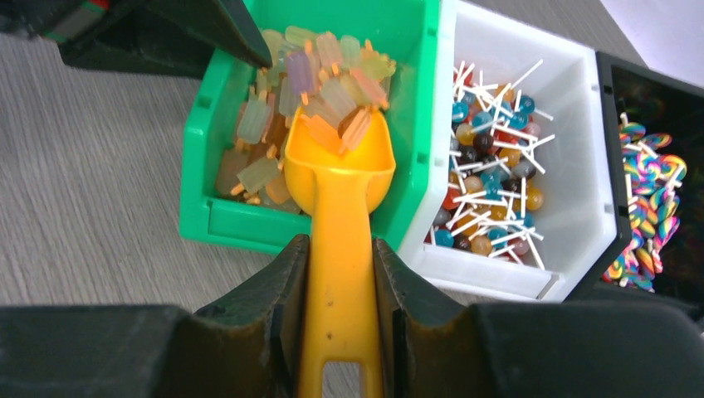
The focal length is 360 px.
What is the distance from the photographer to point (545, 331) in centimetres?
3.2

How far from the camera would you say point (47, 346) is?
3.1 centimetres

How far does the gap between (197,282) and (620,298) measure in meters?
0.271

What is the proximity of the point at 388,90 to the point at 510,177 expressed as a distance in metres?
0.106

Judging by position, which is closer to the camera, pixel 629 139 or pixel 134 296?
pixel 134 296

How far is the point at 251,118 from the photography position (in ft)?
0.697

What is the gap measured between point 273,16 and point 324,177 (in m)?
0.146

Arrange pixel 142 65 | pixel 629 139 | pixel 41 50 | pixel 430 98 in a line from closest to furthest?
1. pixel 142 65
2. pixel 430 98
3. pixel 41 50
4. pixel 629 139

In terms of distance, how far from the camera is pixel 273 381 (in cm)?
7.4

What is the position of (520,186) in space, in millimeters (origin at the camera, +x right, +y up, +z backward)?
(121, 12, -250)

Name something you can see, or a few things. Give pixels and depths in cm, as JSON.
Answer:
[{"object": "scoop", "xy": [341, 171], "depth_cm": 15.8}]

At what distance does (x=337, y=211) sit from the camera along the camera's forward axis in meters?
0.139

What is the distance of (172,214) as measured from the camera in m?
0.224

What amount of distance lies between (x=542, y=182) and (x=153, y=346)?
10.68 inches

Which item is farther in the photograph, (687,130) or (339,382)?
(687,130)

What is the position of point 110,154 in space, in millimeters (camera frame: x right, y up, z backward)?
(-151, 31, -226)

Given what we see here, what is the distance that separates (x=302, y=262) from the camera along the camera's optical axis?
116mm

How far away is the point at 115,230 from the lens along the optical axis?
21.3 centimetres
